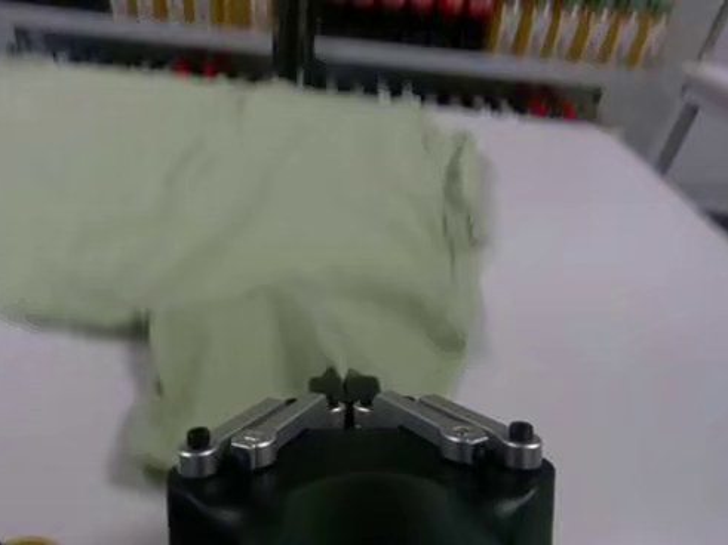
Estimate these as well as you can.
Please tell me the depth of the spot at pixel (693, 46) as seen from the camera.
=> 119 centimeters
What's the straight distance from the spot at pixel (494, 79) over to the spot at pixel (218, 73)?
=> 81 centimeters
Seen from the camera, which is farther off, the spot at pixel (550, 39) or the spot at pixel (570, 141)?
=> The spot at pixel (550, 39)
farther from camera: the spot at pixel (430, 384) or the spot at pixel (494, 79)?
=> The spot at pixel (494, 79)
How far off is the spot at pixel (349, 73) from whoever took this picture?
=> 149 centimeters
